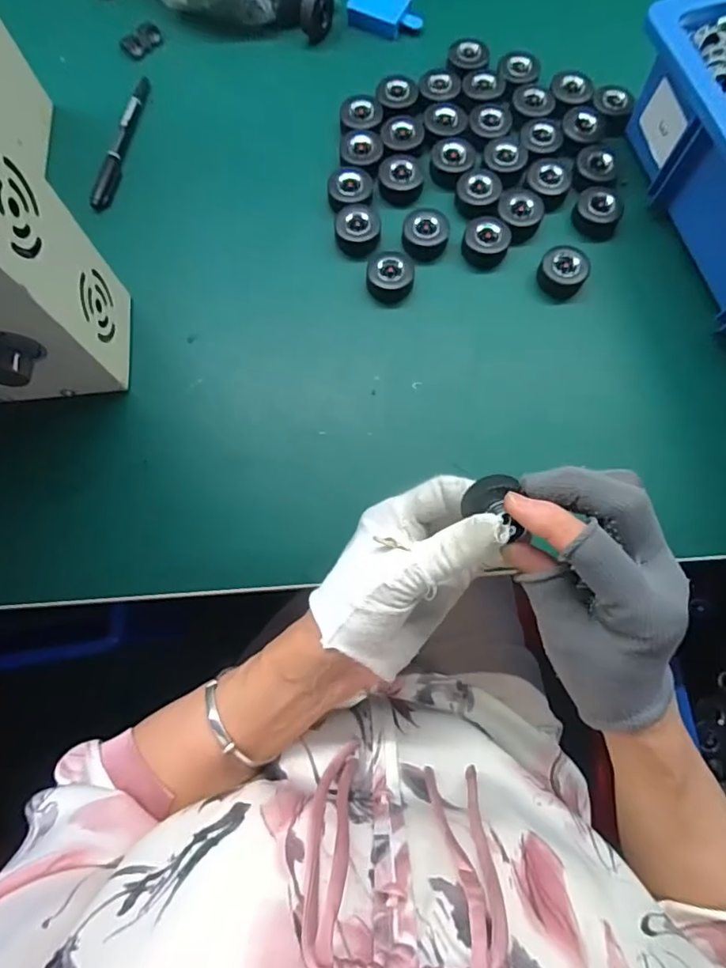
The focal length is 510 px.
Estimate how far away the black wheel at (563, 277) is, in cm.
41.6
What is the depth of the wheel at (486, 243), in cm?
42.0
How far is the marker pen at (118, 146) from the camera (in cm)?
45.8
